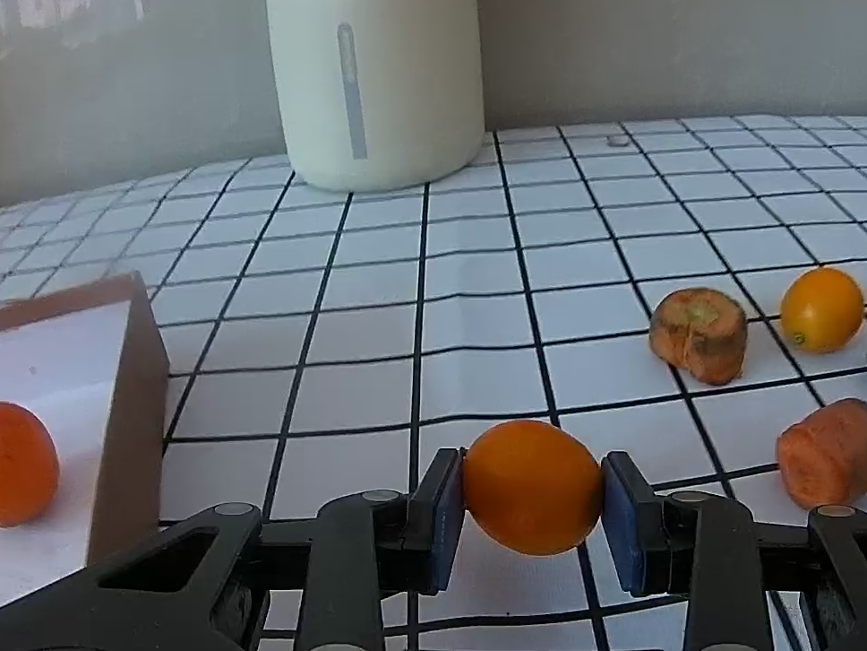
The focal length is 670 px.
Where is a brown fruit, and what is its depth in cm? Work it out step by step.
Position in the image: (696, 328)
Endpoints: (657, 307), (744, 355)
Size in the image = sqrt((744 - 657)^2 + (355 - 307)^2) = 99 px
Physical size ≈ 3.6 cm
Depth = focal length * physical size / size in the image = 670 * 3.6 / 99 = 24.4 cm
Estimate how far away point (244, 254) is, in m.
0.343
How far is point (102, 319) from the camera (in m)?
0.227
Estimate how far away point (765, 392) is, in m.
0.234
